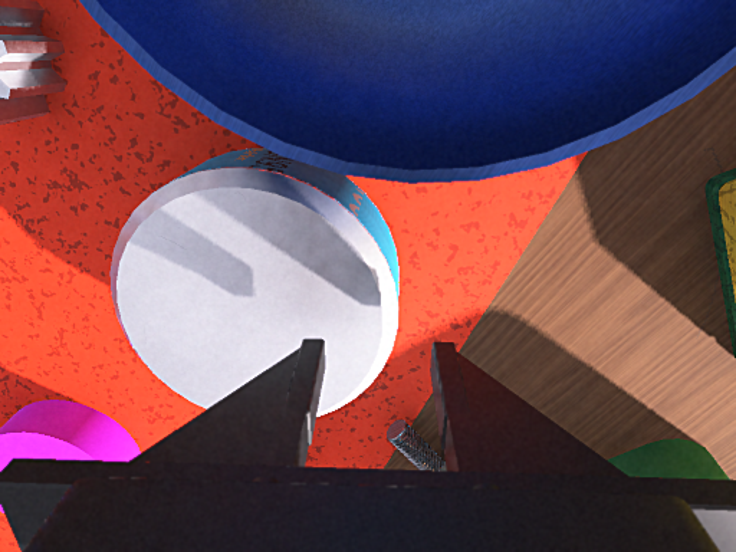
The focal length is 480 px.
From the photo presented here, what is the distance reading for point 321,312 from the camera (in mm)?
135

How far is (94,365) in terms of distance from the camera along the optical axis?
0.636ft

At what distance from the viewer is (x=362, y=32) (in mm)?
125

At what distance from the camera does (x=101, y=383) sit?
0.648ft

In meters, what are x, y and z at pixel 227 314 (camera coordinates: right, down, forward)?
(-0.040, 0.011, 0.138)

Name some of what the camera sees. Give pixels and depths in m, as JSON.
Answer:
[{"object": "can", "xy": [256, 276], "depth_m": 0.132}]

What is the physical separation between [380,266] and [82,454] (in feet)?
0.488

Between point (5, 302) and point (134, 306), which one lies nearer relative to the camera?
point (134, 306)

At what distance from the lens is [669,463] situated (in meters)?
0.182

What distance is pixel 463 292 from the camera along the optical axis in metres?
0.169

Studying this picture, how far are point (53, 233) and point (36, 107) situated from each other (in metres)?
0.045

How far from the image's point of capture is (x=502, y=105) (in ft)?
0.380

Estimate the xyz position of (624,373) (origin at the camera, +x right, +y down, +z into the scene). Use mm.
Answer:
(96, 36, 179)

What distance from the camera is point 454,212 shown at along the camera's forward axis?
15.6 centimetres

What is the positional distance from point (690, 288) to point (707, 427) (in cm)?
6.5

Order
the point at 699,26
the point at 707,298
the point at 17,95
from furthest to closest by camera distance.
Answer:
1. the point at 707,298
2. the point at 17,95
3. the point at 699,26

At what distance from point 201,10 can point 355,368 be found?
0.101 metres
